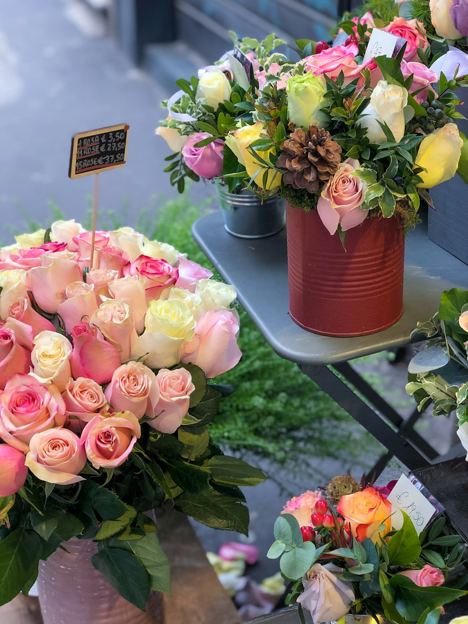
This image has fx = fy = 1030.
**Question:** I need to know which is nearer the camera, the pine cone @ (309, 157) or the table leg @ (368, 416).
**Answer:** the pine cone

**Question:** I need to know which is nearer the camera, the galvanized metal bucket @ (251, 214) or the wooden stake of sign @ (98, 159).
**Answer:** the wooden stake of sign

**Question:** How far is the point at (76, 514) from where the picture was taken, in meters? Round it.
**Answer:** approximately 1.01 m

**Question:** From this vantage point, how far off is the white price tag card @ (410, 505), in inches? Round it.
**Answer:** approximately 40 in

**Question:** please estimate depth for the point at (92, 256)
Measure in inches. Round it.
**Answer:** approximately 43 in

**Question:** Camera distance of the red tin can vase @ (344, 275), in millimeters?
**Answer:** approximately 1037 mm

